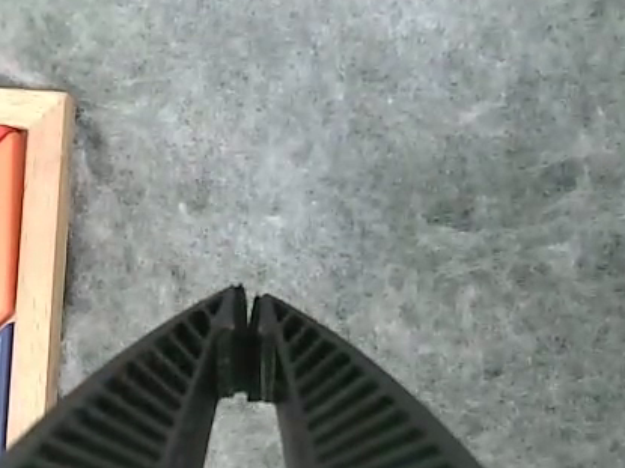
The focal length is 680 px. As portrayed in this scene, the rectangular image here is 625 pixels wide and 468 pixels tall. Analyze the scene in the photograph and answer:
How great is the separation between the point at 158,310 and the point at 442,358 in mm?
82

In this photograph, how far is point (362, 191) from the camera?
0.643 feet

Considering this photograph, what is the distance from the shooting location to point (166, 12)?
19.3 cm

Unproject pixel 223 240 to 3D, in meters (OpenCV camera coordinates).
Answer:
(-0.026, 0.002, 0.195)

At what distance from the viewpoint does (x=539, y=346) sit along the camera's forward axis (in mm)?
197

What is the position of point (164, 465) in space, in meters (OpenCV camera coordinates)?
(-0.019, 0.030, 0.088)

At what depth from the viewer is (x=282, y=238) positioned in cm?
19.6

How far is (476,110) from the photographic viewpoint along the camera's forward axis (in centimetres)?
19.6

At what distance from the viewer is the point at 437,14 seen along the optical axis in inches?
7.72

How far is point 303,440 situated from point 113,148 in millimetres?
125

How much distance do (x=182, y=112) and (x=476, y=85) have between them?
0.280 feet

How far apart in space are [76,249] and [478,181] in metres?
0.117

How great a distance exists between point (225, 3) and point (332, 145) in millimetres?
51

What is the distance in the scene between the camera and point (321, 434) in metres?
0.094

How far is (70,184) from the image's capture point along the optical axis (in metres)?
0.192

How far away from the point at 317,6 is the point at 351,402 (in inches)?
5.16

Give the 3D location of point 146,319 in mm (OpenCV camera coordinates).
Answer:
(-47, 24, 193)

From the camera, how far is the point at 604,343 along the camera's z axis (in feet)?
0.650
